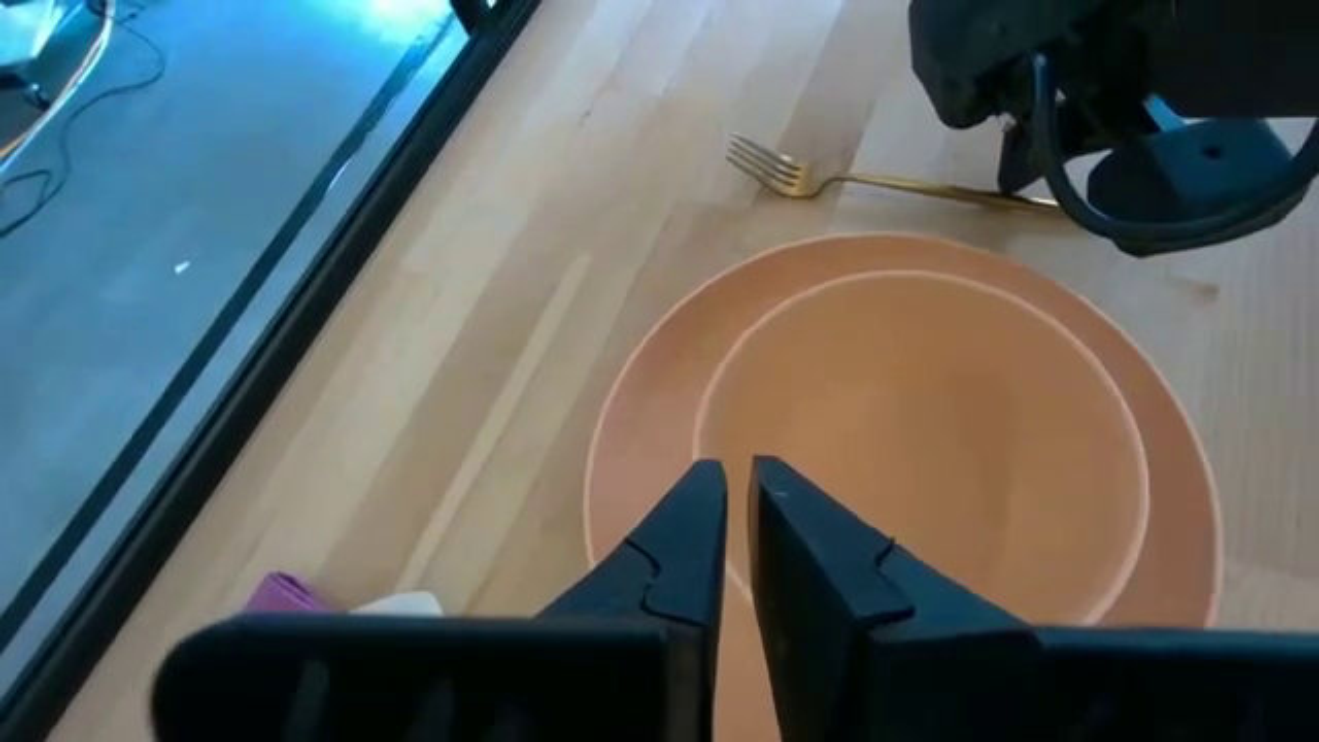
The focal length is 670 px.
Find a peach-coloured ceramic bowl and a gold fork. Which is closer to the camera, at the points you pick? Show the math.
Peach-coloured ceramic bowl: at (903, 380), depth ≈ 29.9 cm
Gold fork: at (786, 174), depth ≈ 39.8 cm
Compare the depths: 29.9 < 39.8
Answer: peach-coloured ceramic bowl
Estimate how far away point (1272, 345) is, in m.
0.29
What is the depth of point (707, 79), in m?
0.45
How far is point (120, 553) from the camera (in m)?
0.36
